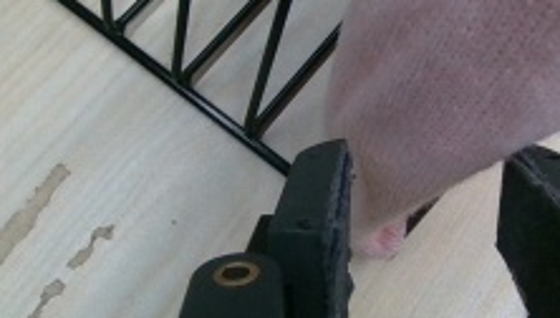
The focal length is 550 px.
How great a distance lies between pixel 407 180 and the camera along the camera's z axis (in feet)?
0.350

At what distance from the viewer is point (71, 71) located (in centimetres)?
21.5

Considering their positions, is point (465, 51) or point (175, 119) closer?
point (465, 51)

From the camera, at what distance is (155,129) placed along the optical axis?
207 mm

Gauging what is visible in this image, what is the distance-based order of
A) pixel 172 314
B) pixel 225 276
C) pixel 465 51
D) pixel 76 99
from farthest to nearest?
pixel 76 99
pixel 172 314
pixel 465 51
pixel 225 276

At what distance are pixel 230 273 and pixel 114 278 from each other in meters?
0.133

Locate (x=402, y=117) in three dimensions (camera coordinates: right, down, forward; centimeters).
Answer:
(2.6, -0.9, 11.3)

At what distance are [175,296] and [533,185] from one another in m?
0.139

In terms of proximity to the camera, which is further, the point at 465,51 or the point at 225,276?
the point at 465,51

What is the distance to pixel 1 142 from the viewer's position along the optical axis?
0.211 metres

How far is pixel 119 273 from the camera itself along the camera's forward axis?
0.643ft

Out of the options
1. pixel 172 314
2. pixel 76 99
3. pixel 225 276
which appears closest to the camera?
pixel 225 276

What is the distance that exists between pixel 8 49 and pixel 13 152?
0.131ft

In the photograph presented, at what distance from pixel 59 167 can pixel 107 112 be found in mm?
25

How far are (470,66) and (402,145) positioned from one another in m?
0.019

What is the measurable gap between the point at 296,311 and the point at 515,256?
0.041 metres

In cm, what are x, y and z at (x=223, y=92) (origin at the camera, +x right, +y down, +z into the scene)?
(-2.0, -2.5, 20.9)

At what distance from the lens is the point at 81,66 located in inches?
8.48

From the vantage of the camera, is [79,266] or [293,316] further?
[79,266]

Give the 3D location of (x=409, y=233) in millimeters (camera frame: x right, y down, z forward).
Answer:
(46, 27, 190)

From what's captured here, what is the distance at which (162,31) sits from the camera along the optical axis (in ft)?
0.713

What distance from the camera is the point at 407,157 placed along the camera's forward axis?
0.103 meters

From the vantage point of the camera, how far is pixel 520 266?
89 millimetres
